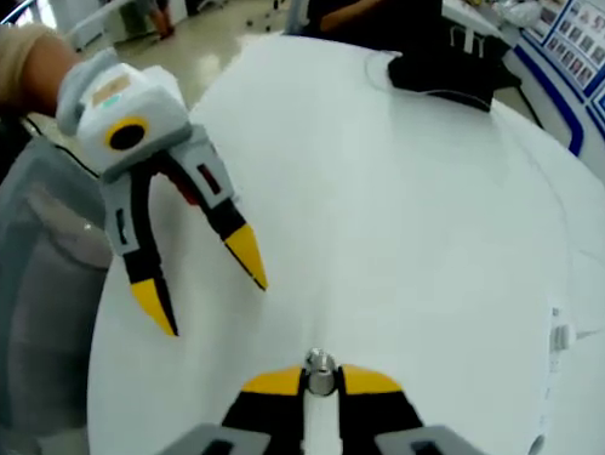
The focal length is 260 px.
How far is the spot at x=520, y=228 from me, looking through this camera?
~272 mm
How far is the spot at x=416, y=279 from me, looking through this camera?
~237 mm
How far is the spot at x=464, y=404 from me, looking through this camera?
~179 mm
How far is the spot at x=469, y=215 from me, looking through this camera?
~274 mm
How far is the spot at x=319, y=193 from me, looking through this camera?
~273 mm
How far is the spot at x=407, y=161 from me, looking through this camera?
~302 mm
